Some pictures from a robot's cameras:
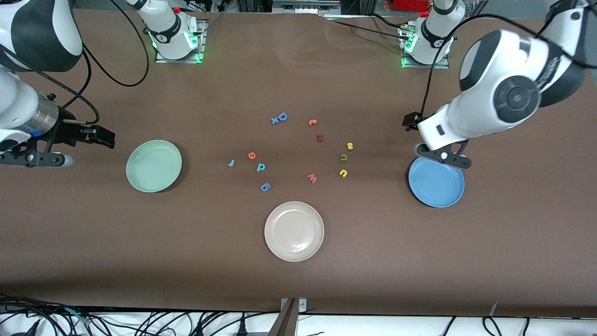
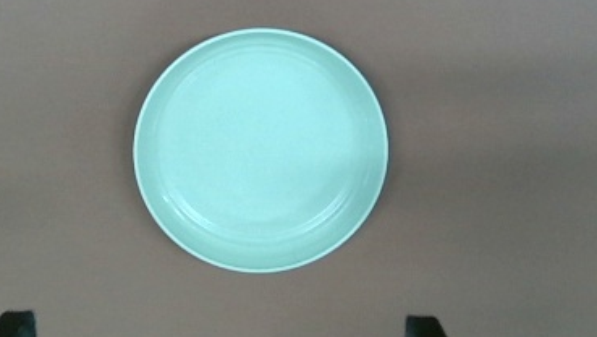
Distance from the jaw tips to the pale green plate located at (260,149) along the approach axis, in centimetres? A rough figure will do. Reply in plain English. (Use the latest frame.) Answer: 34 cm ahead.
